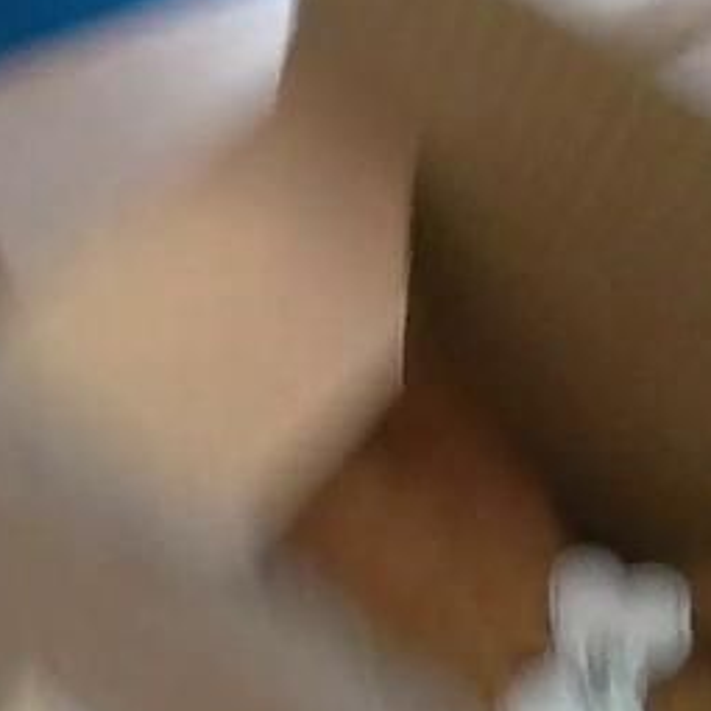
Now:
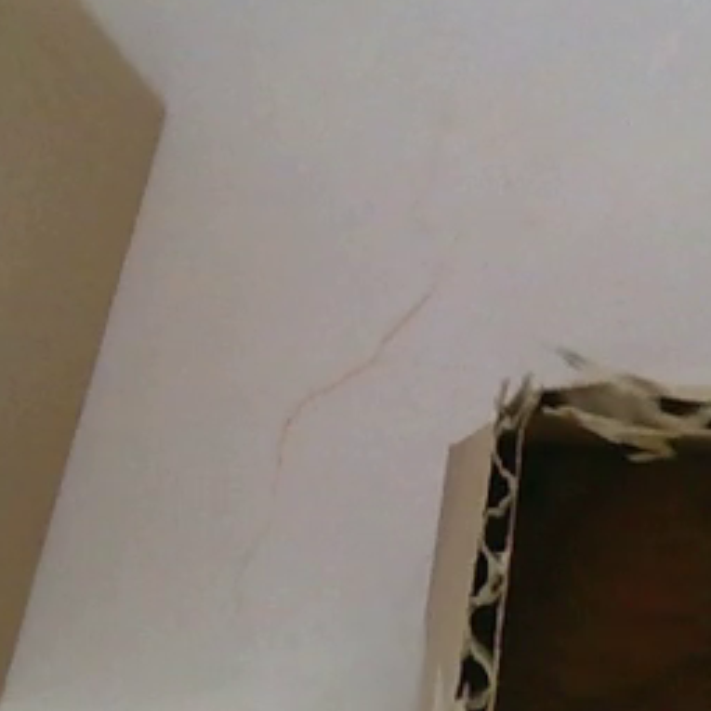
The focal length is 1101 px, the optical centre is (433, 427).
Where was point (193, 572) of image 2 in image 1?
out of view
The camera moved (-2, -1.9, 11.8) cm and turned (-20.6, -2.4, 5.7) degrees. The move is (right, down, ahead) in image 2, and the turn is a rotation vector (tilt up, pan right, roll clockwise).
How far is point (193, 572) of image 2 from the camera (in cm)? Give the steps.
In image 1: out of view, so can't triangulate
Depth by eye ~ 38.0 cm
